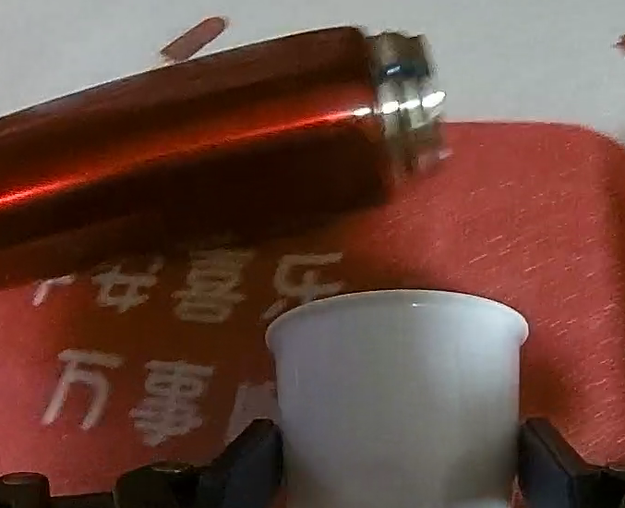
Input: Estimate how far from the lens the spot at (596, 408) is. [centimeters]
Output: roughly 17.9 centimeters
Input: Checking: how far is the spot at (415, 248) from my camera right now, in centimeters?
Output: roughly 22.4 centimeters
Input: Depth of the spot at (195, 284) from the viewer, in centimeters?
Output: roughly 23.6 centimeters
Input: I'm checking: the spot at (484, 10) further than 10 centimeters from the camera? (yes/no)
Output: yes
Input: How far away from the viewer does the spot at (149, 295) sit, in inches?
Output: roughly 9.4 inches
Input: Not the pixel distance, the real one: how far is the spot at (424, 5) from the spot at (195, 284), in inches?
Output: roughly 6.4 inches
